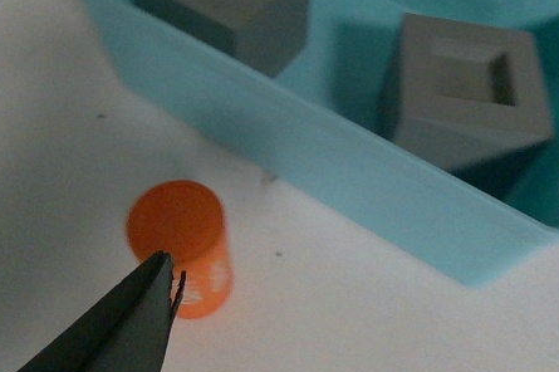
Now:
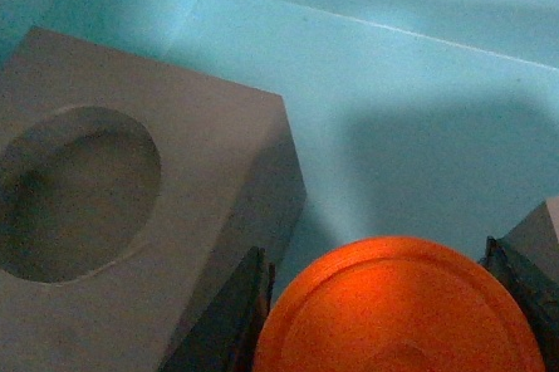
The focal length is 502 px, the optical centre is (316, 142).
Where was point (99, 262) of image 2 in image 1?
out of view
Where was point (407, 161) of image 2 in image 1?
[361, 46]
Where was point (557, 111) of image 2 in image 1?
hidden
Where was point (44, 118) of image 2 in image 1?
out of view
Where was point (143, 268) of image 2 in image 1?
out of view
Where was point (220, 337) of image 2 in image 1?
on the gripper
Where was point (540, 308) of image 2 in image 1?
on the gripper
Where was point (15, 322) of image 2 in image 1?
out of view
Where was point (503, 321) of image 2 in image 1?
on the gripper
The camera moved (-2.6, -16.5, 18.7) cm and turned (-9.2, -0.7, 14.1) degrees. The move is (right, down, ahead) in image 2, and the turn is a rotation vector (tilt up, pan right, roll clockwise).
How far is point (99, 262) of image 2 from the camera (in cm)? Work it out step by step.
Match in image 1: out of view, so can't triangulate
Depth by eye ≈ 13.2 cm
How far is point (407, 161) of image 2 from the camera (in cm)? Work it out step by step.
Match in image 1: (361, 46)
Lens distortion: small
Without the rotation = (361, 46) rotated by (9.2, 0.7, -14.1) degrees = (333, -50)
Disparity in y = -50 - 161 = -211 px
Pixels from centre = -50 - 142 = -192 px
Depth = (focal length × move down - pixels from centre × move ahead) / disparity = (502 × (-16.5) - (-192) × 18.7) / (-211) = (-8283 - (-3590.4)) / (-211) = -4692.6 / (-211) = 22.2 cm
